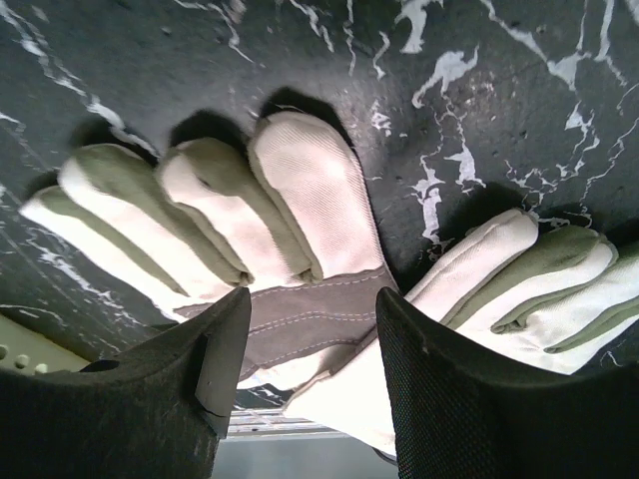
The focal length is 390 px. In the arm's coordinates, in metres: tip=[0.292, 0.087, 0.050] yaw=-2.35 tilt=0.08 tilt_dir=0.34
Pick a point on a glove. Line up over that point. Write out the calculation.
Glove: pixel (278, 224)
Spot straight below the gripper: (319, 243)
Offset right in the image ≈ -0.017 m
Offset up in the image ≈ 0.010 m
Image right, in the arm's axes = (cos(yaw), sin(yaw)) = (cos(-2.35), sin(-2.35)) = (-0.703, -0.711)
Image up, in the arm's axes = (-sin(yaw), cos(yaw)) = (0.711, -0.703)
Move = offset right · image right + offset up · image up = -0.017 · (-0.703, -0.711) + 0.010 · (0.711, -0.703) = (0.019, 0.005) m
Goal = tip + move = (0.292, 0.087) + (0.019, 0.005) = (0.311, 0.092) m
Distance to move = √(0.019² + 0.005²) = 0.01965 m
Lined up already (within 0.02 m)? 0.01965 < 0.02, so yes
